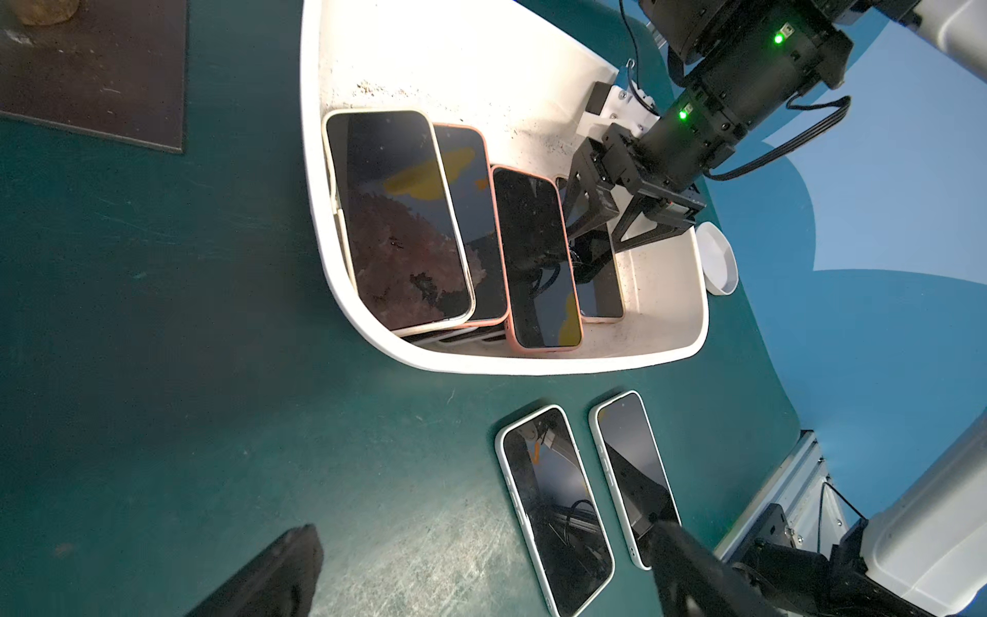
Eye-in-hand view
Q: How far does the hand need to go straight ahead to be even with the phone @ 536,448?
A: 15.0 cm
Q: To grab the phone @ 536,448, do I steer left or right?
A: Right
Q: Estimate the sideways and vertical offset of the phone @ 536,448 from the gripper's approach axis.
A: Right: 4.0 cm / down: 11.8 cm
